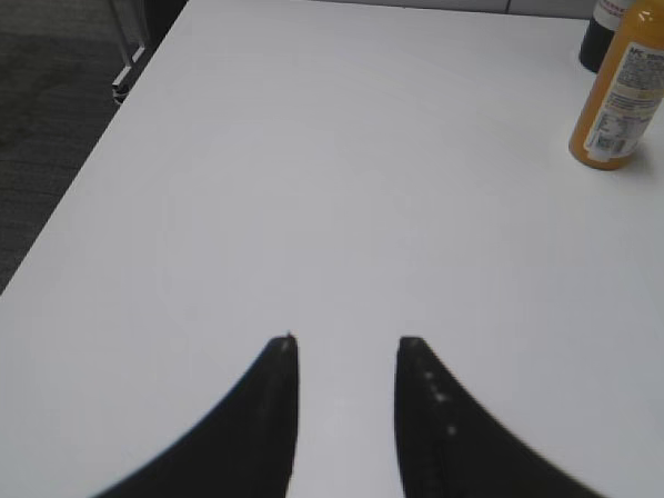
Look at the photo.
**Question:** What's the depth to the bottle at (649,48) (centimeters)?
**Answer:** 39.5

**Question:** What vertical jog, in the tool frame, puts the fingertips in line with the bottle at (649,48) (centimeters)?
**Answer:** 5.9 up

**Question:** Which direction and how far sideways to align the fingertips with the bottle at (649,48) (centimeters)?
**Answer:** 21.9 right

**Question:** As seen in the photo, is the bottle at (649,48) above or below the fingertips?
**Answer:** above

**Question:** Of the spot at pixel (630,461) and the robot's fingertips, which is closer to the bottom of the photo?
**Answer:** the spot at pixel (630,461)

